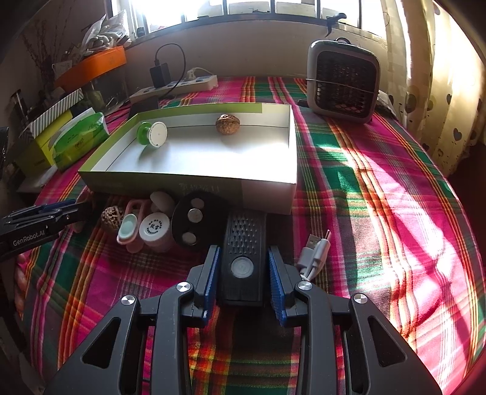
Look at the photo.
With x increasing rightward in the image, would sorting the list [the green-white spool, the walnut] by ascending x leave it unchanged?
Yes.
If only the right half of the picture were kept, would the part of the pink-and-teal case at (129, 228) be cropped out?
Yes.
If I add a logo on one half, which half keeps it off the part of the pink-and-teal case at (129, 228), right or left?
Right.
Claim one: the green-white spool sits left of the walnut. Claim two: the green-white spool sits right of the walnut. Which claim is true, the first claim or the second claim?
The first claim.
